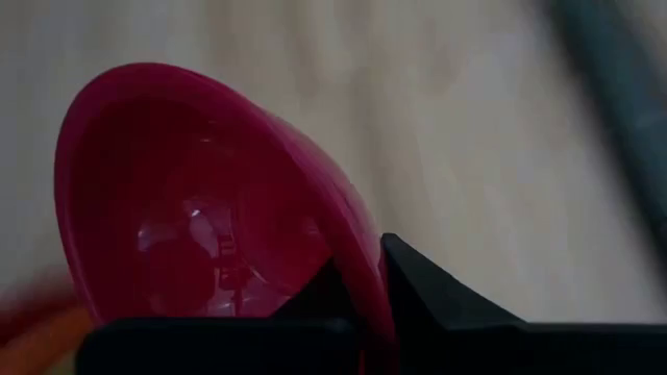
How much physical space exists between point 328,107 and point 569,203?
280mm

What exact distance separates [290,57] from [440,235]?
252 millimetres

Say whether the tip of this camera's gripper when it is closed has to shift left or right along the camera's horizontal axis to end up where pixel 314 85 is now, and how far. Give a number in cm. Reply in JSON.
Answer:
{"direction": "left", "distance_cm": 3.2}

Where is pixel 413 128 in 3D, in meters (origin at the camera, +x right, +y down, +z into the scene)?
(0.086, -0.065, 0.366)

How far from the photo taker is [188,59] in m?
0.358

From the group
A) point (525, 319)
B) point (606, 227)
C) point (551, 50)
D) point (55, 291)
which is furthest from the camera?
point (551, 50)

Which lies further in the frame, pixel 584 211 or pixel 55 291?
pixel 584 211

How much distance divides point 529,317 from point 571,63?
1.048 ft

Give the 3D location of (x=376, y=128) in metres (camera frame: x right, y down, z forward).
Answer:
(0.046, -0.064, 0.361)

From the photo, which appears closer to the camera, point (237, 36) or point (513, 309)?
point (513, 309)

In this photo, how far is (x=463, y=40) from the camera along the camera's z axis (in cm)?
41.4

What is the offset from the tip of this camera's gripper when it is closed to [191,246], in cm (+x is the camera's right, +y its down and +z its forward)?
(-7.1, 0.6, 3.1)

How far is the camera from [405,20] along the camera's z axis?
41.3 cm

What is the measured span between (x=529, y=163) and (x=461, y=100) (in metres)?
0.103

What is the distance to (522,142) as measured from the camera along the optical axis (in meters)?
0.377

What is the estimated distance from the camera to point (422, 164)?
354mm

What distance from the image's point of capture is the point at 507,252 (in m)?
0.334

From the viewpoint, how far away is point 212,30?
0.374 meters

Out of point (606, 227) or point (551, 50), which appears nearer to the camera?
point (606, 227)

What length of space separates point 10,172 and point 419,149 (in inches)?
15.30

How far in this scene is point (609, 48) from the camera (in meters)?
0.429

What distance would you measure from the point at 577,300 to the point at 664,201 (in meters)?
0.152

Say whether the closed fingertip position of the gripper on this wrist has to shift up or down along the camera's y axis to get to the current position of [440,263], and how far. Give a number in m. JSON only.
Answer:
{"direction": "down", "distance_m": 0.054}

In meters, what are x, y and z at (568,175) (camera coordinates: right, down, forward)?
(0.261, -0.014, 0.370)

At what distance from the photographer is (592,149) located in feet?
1.260

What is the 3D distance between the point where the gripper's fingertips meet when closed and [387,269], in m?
0.019

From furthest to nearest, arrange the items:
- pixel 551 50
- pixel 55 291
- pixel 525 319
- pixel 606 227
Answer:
pixel 551 50 → pixel 606 227 → pixel 525 319 → pixel 55 291
